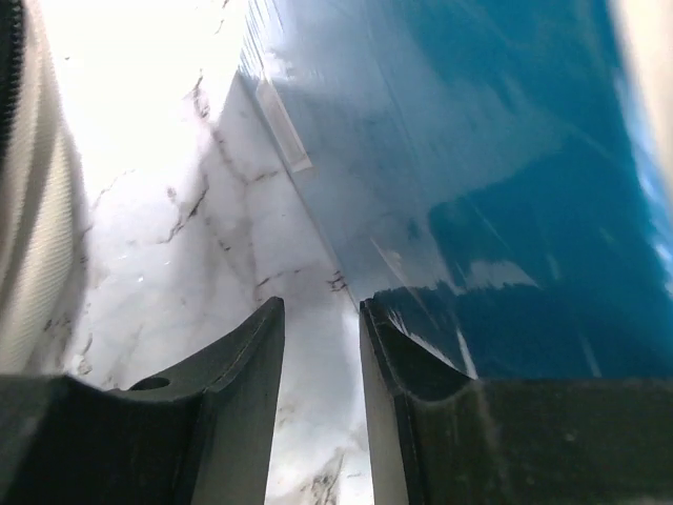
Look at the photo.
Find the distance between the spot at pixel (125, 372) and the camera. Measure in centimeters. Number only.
14.3
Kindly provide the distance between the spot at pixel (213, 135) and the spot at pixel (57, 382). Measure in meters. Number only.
0.138
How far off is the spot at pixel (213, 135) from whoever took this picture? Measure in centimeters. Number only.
15.8
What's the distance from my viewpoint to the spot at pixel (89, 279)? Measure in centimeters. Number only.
13.9
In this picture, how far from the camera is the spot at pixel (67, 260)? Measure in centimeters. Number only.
13.6
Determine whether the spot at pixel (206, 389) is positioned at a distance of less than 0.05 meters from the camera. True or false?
false
